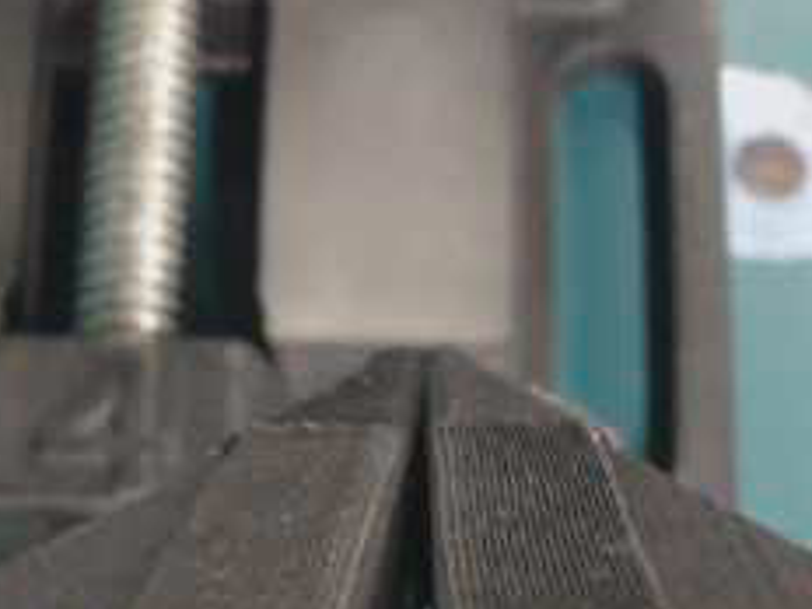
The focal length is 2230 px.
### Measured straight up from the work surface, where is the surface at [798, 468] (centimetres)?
0.0

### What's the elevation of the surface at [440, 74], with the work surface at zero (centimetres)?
2.4

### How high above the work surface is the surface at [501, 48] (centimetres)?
2.3

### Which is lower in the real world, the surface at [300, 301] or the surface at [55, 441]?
surface at [300, 301]

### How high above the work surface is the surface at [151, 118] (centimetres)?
4.1

